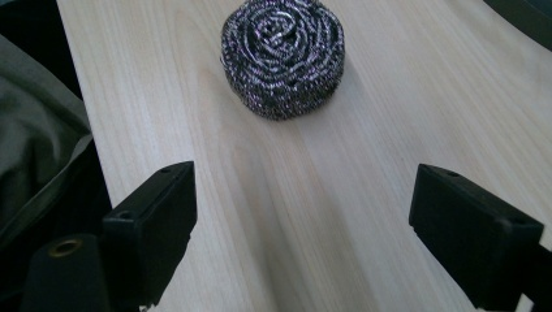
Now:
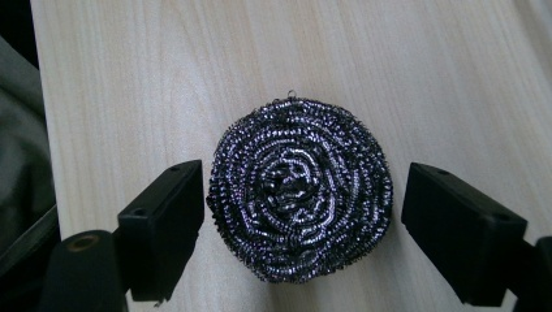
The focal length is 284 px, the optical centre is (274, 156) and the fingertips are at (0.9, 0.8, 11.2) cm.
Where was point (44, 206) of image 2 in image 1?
[49, 176]
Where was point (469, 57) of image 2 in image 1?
out of view
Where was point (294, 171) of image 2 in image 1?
[278, 23]
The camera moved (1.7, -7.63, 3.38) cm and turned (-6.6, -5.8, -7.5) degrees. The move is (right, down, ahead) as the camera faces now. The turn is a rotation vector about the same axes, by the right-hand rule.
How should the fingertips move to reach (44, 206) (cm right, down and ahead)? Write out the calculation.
Same point in image 1: (49, 176)
Lens distortion: small
With the camera's turn undone = (49, 176) rotated by (6.6, 5.8, 7.5) degrees = (93, 117)
Parallax in y = 117 - 206 = -89 px
Pixels from centre = 117 - 156 = -39 px
Depth = (focal length * move down - pixels from centre * move ahead) / parallax = (284 * (-7.63) - (-39) * 3.38) / (-89) = (-2166.92 - (-131.82)) / (-89) = -2035.1 / (-89) = 22.9 cm
Right of the camera: about -18.8 cm
Down from the camera: about 4.0 cm
From the fingertips = (right, down, depth) - fingertips = (-18.8, 4.0, 22.9) - (0.9, 0.8, 11.2) = (-19.7, 3.2, 11.7) cm
Between the fingers? no
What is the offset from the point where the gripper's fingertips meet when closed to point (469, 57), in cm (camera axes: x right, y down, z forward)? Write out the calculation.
Same point in image 1: out of view, so can't triangulate
Estimated depth: about 11.9 cm
Right of the camera = (x - centre x) * depth / focal length = (469 - 274) * 11.9 / 284 = 8.2 cm
Down from the camera = (y - centre y) * depth / focal length = (57 - 156) * 11.9 / 284 = -4.1 cm
From the fingertips = (right, down, depth) - fingertips = (8.2, -4.1, 11.9) - (0.9, 0.8, 11.2) = (7.3, -4.9, 0.7) cm
Between the fingers? no
